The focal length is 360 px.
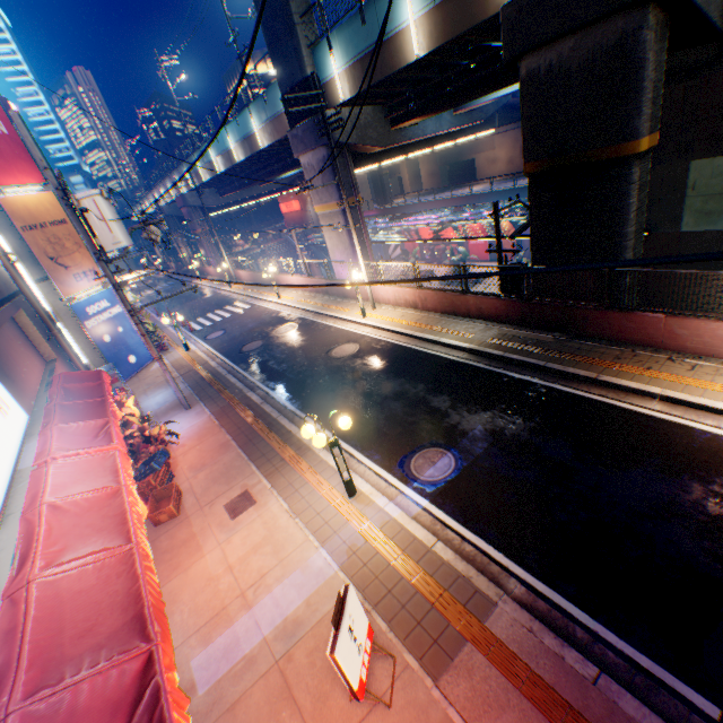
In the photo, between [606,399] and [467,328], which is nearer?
[606,399]

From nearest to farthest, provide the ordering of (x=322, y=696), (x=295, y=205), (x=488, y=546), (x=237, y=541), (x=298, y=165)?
(x=322, y=696)
(x=488, y=546)
(x=237, y=541)
(x=298, y=165)
(x=295, y=205)

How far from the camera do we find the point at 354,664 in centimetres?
448

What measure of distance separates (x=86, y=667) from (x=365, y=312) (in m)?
16.0

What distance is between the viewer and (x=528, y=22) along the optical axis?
9.92 meters

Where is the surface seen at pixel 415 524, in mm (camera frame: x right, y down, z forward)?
(1064, 3237, 7168)

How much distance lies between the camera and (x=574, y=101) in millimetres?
10023

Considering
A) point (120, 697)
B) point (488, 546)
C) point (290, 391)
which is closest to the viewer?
point (120, 697)

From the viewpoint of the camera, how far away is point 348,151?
775 inches

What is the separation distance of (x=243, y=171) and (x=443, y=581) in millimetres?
38991

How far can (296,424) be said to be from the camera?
11.7 m

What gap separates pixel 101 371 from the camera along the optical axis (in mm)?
9781

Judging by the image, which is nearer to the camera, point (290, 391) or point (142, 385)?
point (290, 391)

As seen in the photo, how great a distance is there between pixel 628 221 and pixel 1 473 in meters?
15.0

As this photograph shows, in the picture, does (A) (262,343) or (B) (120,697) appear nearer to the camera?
(B) (120,697)

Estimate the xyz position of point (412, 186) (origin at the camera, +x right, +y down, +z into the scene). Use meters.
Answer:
(9.99, -33.92, 70.25)

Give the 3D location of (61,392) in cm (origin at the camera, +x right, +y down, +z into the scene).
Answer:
(-665, 69, 802)

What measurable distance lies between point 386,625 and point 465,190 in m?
56.6

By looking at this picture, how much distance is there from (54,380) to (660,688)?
41.8ft

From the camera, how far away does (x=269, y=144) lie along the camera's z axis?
24328mm

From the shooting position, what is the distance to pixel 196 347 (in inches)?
821

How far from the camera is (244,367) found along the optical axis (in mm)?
16922

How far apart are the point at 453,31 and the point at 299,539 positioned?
16.3 m
